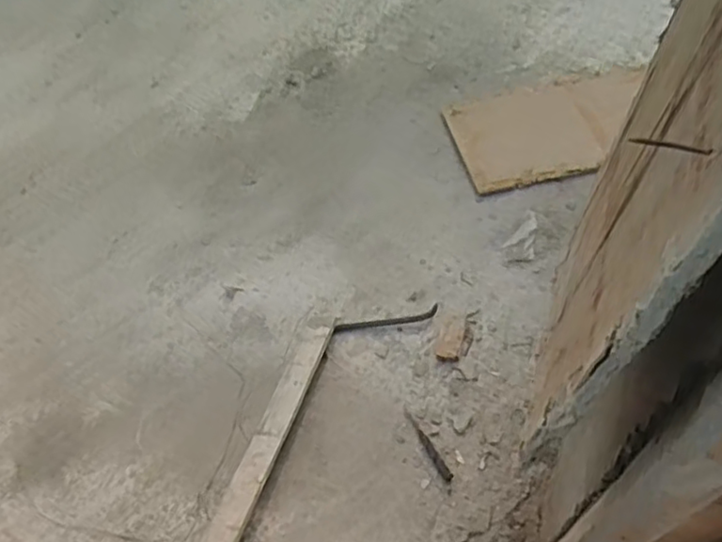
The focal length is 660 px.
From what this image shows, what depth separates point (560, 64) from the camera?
2196 millimetres

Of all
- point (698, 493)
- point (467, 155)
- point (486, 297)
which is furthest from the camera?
point (467, 155)

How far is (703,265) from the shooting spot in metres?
0.324

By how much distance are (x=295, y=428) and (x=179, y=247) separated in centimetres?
68.7

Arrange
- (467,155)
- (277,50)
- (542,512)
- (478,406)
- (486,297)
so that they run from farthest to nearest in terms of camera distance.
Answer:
1. (277,50)
2. (467,155)
3. (486,297)
4. (478,406)
5. (542,512)

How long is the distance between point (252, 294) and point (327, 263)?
219 mm

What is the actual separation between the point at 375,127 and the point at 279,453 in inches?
41.72

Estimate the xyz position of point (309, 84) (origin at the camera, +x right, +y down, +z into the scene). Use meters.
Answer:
(-0.175, -0.636, 2.262)

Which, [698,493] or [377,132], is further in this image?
[377,132]

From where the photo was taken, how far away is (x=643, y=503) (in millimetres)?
641

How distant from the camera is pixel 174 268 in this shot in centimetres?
187.0

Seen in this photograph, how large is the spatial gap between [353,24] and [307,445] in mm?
1592

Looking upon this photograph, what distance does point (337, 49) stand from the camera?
2365mm

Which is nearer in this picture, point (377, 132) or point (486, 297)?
point (486, 297)

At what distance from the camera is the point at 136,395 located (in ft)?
5.503

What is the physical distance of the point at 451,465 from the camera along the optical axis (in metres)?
1.455

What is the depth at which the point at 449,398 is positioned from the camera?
1.556 meters

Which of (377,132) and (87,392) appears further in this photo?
(377,132)

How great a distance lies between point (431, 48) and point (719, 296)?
2.007m

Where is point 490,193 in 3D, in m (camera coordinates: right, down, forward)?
(0.365, -0.219, 1.873)

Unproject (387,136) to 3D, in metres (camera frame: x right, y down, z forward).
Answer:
(0.082, -0.411, 2.036)

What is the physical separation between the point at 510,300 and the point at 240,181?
89.8 cm

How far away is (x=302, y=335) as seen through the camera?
65.04 inches
